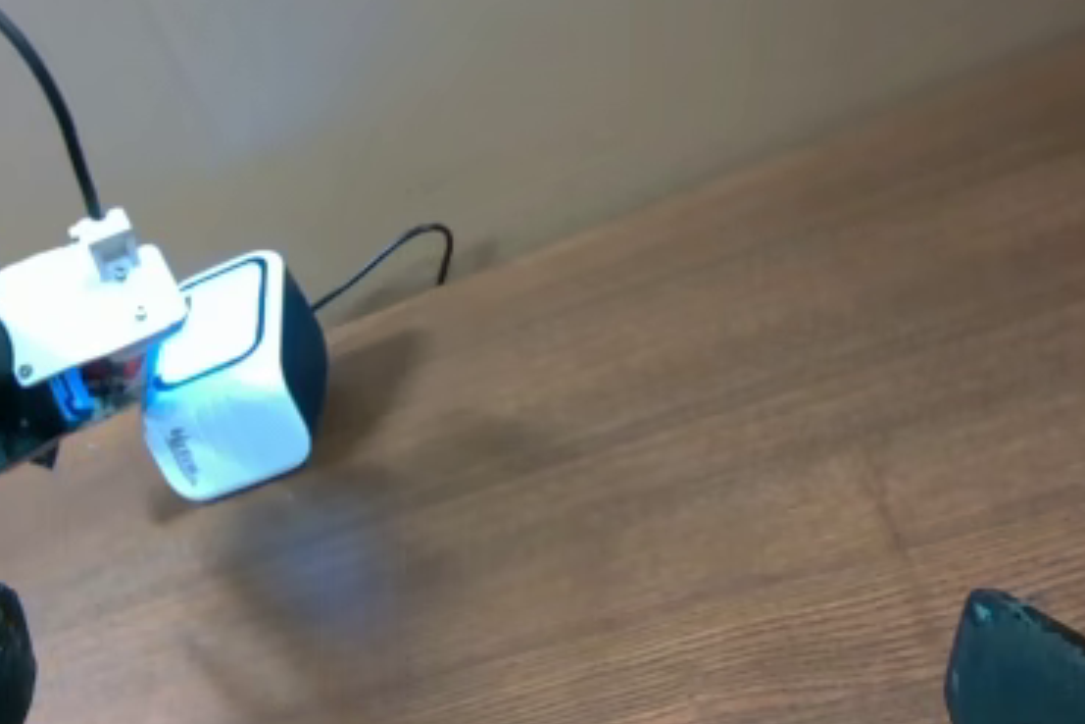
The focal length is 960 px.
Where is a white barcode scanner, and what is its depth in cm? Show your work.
Position in the image: (242, 363)
Endpoints: (146, 407), (326, 342)
Apparent span = √((326 - 146)² + (407 - 342)²) = 191 px
Real span ≈ 10.8 cm
Depth = focal length × real span / apparent span = 960 × 10.8 / 191 = 54.3 cm
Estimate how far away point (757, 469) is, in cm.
37.0
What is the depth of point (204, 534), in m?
0.501
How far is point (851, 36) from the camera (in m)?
0.592
